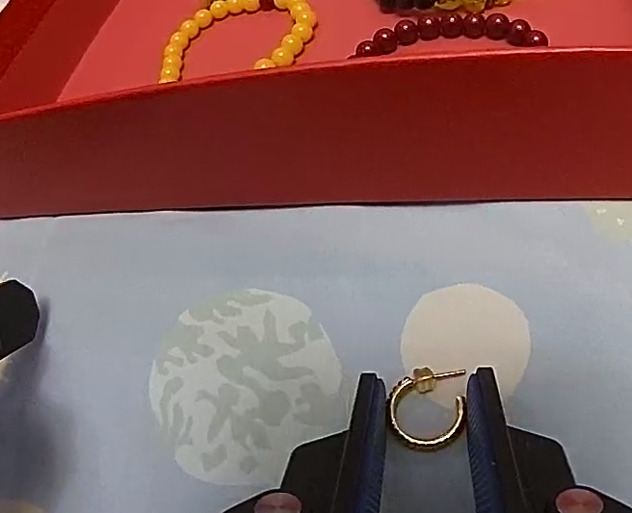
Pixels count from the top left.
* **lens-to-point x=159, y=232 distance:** 17.7cm
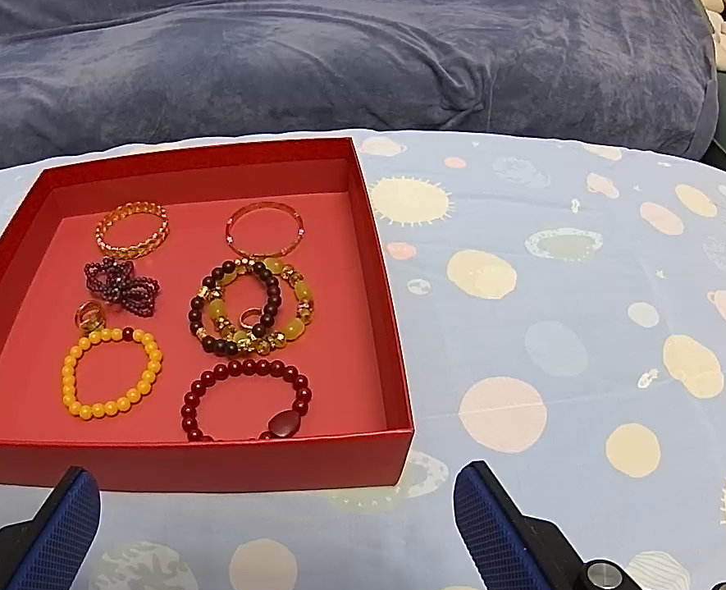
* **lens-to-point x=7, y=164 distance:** 77.1cm
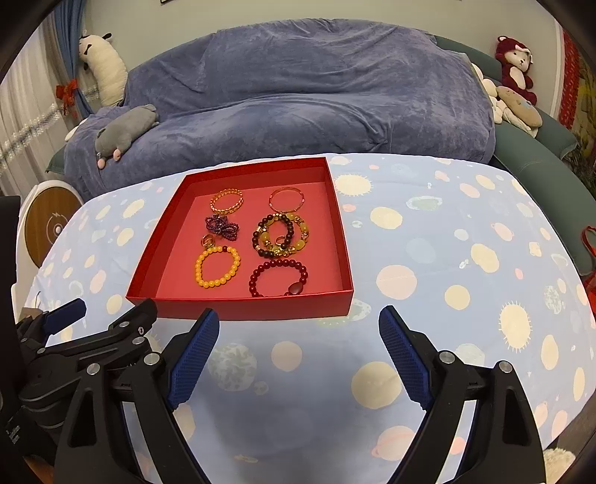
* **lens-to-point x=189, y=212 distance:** 35.9cm
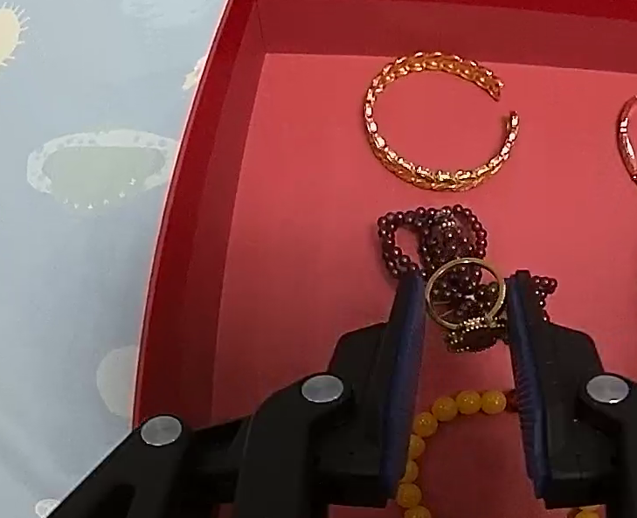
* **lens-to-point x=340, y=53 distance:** 20.5cm
